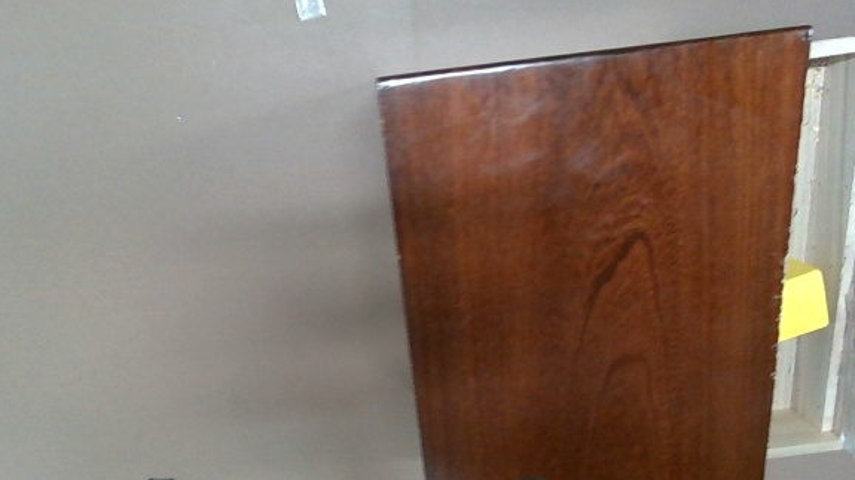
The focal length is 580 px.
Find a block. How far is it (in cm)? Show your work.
Position in the image: (803, 299)
Endpoints: (803, 335), (808, 265)
Size in the image = √((808 - 803)² + (335 - 265)²) = 70 px
Actual size ≈ 5.4 cm
Depth = focal length × actual size / size in the image = 580 × 5.4 / 70 = 44.7 cm
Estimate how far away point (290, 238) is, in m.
0.591
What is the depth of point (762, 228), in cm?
36.9
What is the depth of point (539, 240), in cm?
37.3
